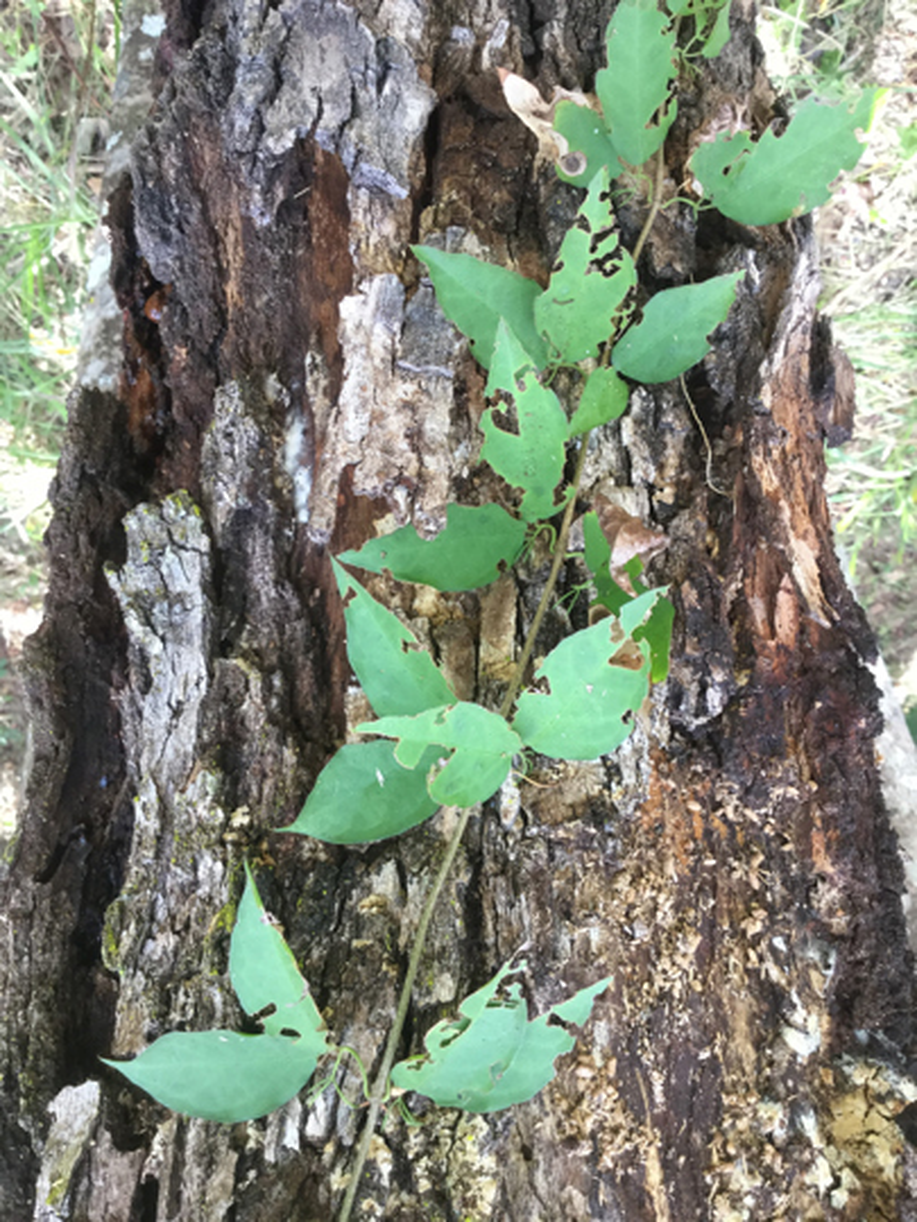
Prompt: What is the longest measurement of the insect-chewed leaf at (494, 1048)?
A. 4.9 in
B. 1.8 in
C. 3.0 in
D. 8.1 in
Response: C. 3.0 in

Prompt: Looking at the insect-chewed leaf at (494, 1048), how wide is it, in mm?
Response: 36 mm

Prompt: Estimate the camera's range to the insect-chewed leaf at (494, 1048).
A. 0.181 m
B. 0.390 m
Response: B. 0.390 m

